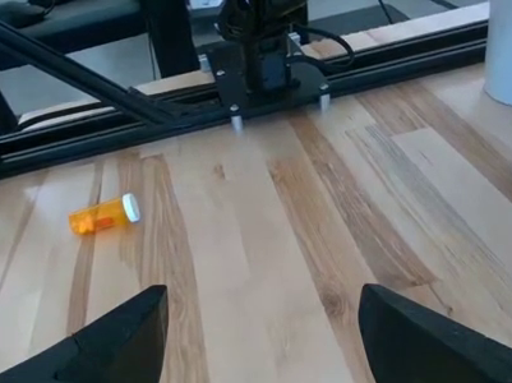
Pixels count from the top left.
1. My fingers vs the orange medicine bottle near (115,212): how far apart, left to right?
About 11.9 cm left.
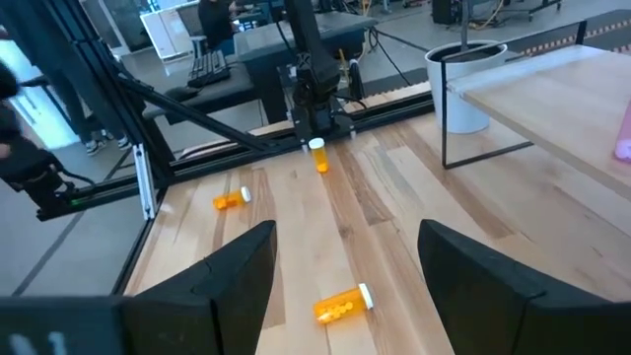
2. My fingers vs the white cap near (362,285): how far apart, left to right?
About 3.6 cm right.
